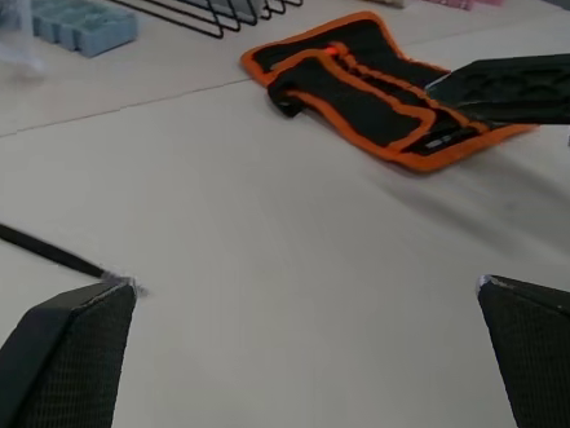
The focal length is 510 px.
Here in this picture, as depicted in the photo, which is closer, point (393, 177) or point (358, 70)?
point (393, 177)

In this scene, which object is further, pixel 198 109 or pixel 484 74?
pixel 198 109

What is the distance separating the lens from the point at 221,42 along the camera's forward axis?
478 mm

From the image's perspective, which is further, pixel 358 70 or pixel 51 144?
pixel 358 70

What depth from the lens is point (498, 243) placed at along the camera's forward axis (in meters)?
0.286

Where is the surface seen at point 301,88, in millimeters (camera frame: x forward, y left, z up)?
(399, -12, 96)

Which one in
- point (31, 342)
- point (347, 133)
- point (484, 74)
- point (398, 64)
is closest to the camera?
point (31, 342)

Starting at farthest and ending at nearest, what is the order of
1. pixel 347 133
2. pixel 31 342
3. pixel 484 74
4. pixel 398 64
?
pixel 398 64, pixel 347 133, pixel 484 74, pixel 31 342

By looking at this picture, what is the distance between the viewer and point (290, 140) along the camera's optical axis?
347 mm

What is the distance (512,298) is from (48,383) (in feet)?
0.249

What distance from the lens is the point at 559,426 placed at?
75 millimetres

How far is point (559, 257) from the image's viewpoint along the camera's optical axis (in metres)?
0.282

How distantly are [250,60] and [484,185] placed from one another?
21.8 centimetres

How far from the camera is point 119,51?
0.439m

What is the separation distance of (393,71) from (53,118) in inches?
11.01

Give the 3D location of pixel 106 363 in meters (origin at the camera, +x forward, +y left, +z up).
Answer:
(0.084, 0.030, -0.025)

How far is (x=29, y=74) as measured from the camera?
0.385 meters

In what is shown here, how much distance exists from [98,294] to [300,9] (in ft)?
1.807

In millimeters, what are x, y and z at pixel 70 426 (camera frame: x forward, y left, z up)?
(67, 30, -29)

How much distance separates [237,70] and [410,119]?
15.1 centimetres

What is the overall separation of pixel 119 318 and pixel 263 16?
0.500 meters

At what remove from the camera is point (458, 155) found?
34.9 centimetres

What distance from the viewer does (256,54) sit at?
1.453 feet
